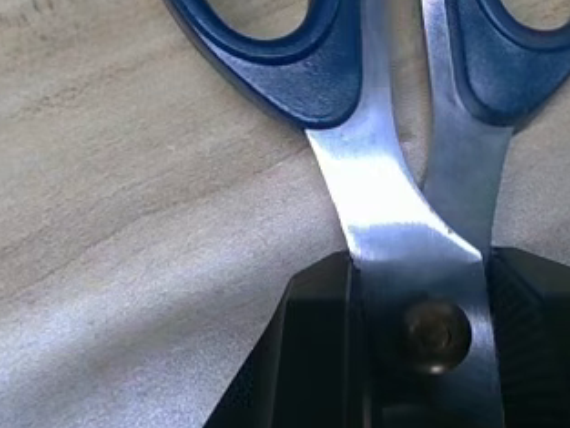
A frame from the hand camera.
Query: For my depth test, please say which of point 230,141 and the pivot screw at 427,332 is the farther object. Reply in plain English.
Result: It's point 230,141.
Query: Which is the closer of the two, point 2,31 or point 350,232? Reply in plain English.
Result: That's point 350,232.
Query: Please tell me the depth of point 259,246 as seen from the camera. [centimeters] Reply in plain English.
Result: 11.0 centimetres from the camera.
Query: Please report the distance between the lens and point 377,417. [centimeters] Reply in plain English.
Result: 9.2 centimetres or so.
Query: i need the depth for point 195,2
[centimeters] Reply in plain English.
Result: 10.1 centimetres from the camera.
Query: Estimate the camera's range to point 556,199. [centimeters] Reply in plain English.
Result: It's roughly 10.6 centimetres from the lens.
